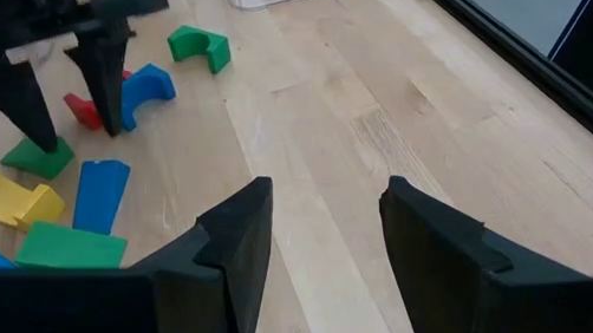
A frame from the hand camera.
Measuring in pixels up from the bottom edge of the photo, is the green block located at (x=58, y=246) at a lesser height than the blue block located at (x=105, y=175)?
Yes

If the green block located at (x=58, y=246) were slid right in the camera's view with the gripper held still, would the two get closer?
Yes

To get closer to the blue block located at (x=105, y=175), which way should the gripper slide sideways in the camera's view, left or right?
Left

